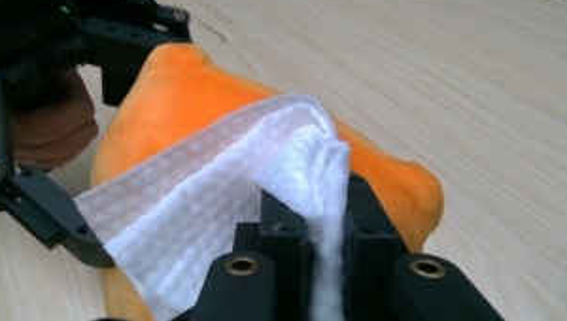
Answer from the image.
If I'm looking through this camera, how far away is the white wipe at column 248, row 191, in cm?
11.0 centimeters.

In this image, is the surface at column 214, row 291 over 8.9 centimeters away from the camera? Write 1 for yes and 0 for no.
0

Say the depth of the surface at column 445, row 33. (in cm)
Maybe 40.4 centimeters.

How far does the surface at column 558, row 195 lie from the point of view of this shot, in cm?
The camera is 26.1 centimeters from the surface at column 558, row 195.

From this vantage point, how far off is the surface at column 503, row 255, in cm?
Approximately 23.1 centimeters.

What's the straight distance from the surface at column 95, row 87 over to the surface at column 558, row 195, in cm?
Estimated: 36.3 centimeters.

